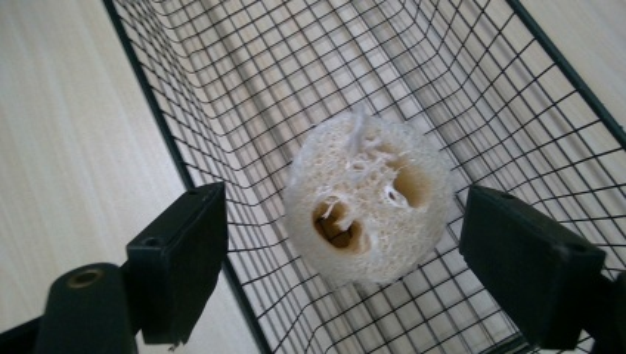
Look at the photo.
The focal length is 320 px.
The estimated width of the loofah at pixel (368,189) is 5.7 centimetres.
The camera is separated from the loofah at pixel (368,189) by 11.3 centimetres.
